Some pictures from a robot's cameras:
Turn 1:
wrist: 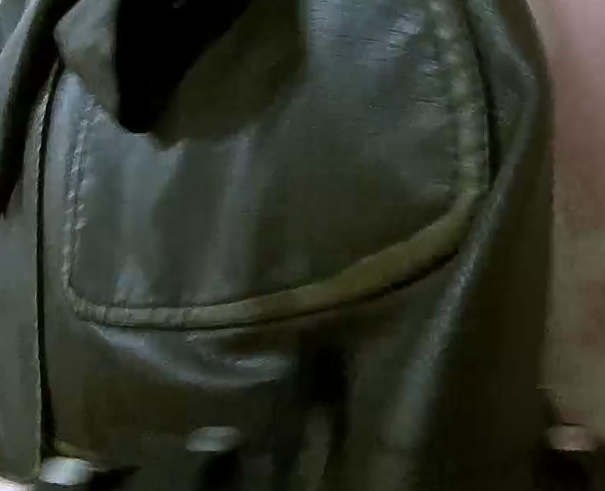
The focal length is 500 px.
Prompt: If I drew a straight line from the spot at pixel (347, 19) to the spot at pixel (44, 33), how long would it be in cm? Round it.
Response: Estimated: 18 centimeters.

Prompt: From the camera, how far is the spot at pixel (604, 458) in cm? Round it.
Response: 7 centimeters from the camera.

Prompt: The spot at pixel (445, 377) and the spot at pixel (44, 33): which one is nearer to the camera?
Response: Pretty sure it's the spot at pixel (445, 377).

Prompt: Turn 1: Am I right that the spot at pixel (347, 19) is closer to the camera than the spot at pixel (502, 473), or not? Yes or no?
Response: no

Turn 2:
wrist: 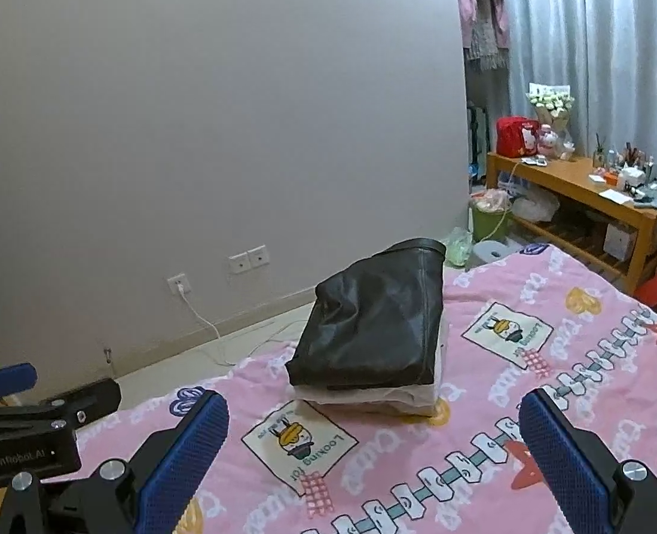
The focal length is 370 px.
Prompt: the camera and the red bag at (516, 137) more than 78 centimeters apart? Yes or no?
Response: yes

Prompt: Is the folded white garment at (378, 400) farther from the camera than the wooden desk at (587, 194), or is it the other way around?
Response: The wooden desk is farther.

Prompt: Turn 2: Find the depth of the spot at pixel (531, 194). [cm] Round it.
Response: Looks like 184 centimeters.

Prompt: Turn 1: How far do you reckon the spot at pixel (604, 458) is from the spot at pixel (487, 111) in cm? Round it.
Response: About 6 centimeters, straight-line.

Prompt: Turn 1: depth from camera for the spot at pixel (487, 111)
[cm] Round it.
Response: Roughly 8 centimeters.

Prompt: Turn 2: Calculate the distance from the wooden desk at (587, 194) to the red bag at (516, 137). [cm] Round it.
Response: approx 57 centimeters

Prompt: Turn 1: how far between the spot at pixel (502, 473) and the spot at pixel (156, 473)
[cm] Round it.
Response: My estimate is 6 centimeters.

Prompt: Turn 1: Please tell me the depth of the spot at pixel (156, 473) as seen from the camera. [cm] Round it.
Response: Its depth is about 8 centimeters.

